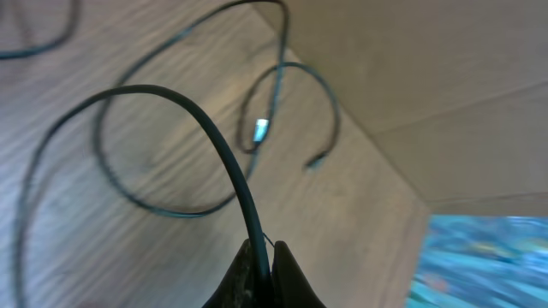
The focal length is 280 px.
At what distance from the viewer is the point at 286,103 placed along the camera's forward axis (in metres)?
0.386

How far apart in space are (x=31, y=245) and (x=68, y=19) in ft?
0.695

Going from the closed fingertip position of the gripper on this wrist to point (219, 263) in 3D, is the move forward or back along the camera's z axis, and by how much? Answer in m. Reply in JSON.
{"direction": "forward", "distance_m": 0.201}

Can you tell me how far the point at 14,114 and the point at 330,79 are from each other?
0.364 metres

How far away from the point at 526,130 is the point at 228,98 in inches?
13.93

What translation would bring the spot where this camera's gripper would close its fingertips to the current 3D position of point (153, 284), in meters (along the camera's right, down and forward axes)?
(-0.111, 0.090, 0.166)

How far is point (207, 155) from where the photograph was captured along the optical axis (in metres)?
0.313

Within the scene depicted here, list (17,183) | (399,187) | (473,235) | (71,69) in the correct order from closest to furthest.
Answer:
(17,183), (71,69), (399,187), (473,235)

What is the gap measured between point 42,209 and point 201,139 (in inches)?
6.06

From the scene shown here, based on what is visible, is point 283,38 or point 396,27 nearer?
point 396,27

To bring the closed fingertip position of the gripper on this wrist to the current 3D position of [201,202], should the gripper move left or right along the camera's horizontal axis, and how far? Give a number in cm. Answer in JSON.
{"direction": "left", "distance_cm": 7.5}

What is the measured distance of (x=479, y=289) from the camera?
0.634m

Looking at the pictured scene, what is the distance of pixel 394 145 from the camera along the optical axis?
0.443 m

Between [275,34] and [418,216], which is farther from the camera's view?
[418,216]

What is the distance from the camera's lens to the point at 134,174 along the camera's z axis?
10.69 inches

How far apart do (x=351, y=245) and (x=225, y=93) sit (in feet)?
0.889

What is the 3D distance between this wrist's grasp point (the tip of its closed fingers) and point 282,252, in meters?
0.015

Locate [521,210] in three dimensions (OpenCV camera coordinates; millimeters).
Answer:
(371, 86, 407)

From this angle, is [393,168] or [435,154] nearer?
[435,154]

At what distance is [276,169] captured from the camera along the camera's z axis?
0.356 m

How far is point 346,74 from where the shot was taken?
395mm

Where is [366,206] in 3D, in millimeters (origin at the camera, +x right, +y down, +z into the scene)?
(146, 83, 424)

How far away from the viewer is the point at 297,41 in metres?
0.397

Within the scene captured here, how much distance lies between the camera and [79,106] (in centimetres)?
25.9

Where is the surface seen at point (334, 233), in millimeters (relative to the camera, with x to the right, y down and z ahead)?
(86, 112, 381)

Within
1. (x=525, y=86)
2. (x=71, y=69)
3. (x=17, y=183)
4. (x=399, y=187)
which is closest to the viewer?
(x=17, y=183)

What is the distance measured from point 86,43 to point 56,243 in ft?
0.624
